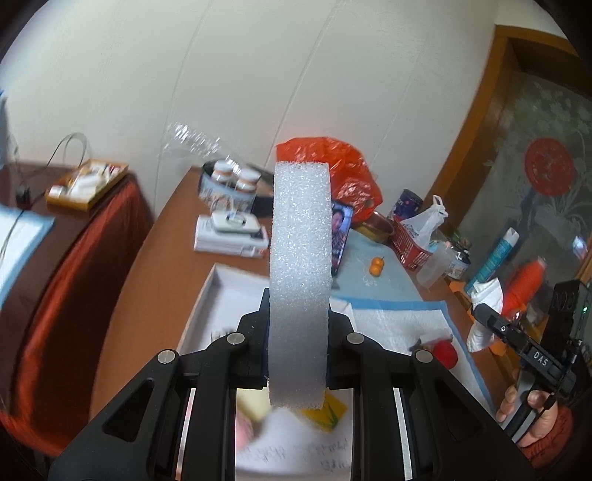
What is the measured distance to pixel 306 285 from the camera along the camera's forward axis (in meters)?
0.069

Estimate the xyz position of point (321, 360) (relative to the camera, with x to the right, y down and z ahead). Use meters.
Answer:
(0.009, 0.038, 0.065)

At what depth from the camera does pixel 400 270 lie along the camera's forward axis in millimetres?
682

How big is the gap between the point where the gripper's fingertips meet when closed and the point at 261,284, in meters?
0.253

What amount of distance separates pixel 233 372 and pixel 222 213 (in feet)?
1.368

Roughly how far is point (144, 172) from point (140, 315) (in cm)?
66.0

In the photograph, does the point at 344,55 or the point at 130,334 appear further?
the point at 344,55

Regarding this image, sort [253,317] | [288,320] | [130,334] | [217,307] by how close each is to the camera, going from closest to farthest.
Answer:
1. [288,320]
2. [253,317]
3. [130,334]
4. [217,307]

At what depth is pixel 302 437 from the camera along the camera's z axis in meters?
0.209

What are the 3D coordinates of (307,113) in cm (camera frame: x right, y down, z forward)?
(5.0, -44.2, 69.4)

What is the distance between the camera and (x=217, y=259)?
0.422m

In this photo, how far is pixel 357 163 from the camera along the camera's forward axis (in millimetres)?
609

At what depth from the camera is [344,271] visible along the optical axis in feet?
1.831

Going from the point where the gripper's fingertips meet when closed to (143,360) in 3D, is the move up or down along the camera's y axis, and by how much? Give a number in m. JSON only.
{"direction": "down", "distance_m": 0.117}

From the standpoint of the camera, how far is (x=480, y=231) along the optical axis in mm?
1129

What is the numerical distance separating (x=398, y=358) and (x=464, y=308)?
2.781 ft

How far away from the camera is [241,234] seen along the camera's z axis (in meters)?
0.441

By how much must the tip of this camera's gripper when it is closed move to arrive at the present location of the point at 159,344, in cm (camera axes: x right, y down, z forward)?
(-17.9, 10.3, 11.5)

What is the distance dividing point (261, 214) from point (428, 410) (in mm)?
588

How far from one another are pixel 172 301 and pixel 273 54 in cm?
74.5

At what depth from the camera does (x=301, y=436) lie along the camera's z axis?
0.691 ft

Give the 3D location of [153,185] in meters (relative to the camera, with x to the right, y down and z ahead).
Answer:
(-0.534, -0.213, 0.735)

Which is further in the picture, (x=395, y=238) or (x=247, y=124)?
(x=395, y=238)

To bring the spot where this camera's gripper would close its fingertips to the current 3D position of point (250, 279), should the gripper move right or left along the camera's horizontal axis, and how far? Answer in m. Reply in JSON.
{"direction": "left", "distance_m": 0.071}

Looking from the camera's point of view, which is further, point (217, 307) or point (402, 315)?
point (402, 315)

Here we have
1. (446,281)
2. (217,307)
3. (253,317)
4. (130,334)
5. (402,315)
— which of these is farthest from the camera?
(446,281)
